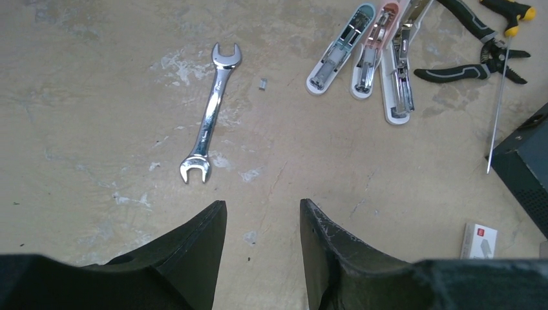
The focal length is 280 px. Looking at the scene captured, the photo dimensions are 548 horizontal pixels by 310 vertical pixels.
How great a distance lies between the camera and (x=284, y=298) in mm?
305

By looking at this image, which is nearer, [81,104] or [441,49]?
[81,104]

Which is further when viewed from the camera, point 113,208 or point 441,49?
point 441,49

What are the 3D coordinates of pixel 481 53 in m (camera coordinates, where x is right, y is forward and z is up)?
(0.279, 0.377, 0.143)

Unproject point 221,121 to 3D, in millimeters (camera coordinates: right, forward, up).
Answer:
(-65, 322, 42)

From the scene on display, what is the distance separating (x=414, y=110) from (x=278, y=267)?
0.241m

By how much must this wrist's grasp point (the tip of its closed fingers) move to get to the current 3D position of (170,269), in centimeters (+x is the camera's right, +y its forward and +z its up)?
(-1.9, -8.1, -0.2)

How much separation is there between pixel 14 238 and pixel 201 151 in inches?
8.07

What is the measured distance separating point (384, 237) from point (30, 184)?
0.393 m

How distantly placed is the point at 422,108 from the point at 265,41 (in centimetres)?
21.9

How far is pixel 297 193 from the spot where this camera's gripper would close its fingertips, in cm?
17.7

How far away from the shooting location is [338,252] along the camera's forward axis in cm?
7.6

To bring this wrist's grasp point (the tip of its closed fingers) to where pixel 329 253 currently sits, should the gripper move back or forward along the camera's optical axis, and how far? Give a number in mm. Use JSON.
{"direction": "back", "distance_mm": 72}

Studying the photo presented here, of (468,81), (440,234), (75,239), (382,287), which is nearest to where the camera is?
(382,287)

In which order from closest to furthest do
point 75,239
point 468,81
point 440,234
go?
point 75,239 < point 440,234 < point 468,81

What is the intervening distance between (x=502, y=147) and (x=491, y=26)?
17.9 cm

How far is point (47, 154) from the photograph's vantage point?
29.3 centimetres

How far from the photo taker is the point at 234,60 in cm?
32.9

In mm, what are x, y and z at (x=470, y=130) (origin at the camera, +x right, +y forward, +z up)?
(252, 362, 35)

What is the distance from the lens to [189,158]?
30.8 centimetres

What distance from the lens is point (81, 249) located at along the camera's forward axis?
0.936 ft

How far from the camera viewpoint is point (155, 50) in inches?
12.72

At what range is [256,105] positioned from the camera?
32.9 cm

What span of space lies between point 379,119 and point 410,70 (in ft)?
0.275

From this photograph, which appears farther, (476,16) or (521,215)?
(476,16)

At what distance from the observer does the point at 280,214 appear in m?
0.316

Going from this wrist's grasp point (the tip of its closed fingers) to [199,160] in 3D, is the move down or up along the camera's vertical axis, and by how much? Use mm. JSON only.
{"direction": "up", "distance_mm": 22}
